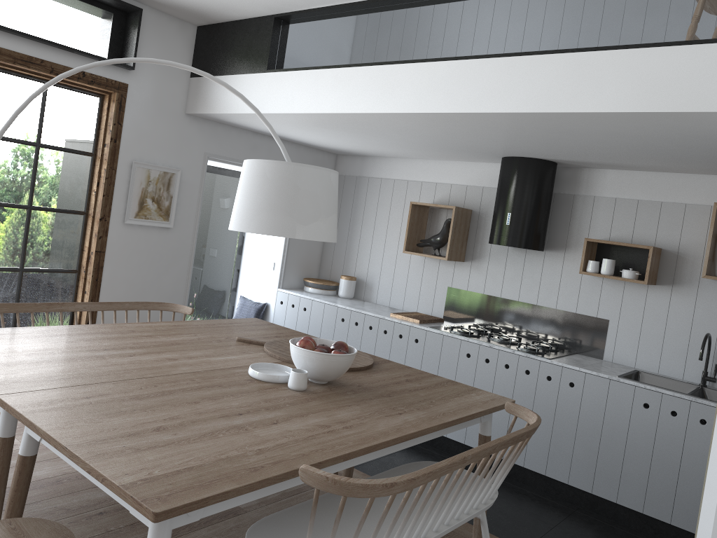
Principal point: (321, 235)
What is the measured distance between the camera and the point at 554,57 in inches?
118

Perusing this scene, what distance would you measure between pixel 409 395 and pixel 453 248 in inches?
99.3

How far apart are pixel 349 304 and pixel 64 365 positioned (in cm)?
332

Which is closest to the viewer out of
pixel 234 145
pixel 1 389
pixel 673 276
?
pixel 1 389

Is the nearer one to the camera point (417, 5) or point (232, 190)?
point (417, 5)

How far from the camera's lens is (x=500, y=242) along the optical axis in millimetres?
4686

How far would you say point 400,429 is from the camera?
7.59 ft

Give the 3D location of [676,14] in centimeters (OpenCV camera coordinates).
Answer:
(156, -98, 273)

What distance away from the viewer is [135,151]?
15.2ft

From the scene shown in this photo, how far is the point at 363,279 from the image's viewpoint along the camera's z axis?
6011 millimetres

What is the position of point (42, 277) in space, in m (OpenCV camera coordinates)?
(-1.98, 0.30, 4.38)

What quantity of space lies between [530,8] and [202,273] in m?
3.92

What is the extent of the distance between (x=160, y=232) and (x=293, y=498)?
7.98 ft

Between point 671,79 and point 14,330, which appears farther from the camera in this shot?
point 14,330

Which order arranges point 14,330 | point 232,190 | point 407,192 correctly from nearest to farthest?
point 14,330 → point 407,192 → point 232,190

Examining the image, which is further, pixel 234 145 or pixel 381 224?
pixel 381 224

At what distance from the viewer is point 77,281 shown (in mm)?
4572

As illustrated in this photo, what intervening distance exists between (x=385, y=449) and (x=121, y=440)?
38.2 inches

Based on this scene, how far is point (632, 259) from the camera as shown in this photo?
4.45 metres

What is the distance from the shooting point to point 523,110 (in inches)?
121

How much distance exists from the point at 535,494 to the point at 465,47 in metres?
2.94

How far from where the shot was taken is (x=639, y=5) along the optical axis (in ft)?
9.30

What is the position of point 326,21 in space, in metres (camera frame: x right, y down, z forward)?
(0.02, -1.42, 4.10)
